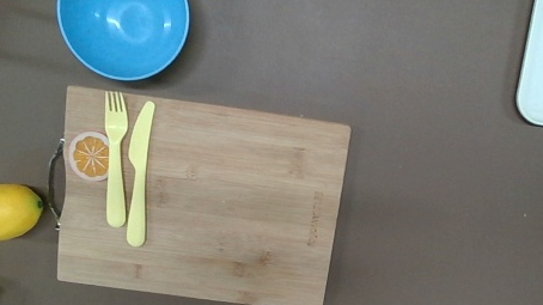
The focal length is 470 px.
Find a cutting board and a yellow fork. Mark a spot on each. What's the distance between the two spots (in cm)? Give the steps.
Cutting board: at (245, 183), depth: about 55.0 cm
Yellow fork: at (115, 117), depth: about 52.7 cm
Difference across the image: about 16.4 cm
Depth difference = 55.0 - 52.7 = 2.3 cm
Distance = sqrt(difference across the image^2 + depth difference^2) = sqrt(16.4^2 + 2.3^2) = 16.6 cm
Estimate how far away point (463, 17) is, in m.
0.539
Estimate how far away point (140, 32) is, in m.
0.518
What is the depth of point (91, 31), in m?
0.499
